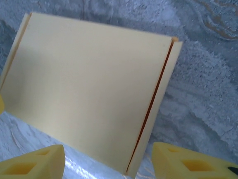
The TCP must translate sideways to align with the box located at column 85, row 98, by 17 mm left.
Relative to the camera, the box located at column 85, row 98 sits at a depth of 128 mm.
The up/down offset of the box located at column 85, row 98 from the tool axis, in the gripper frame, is 11 mm up.
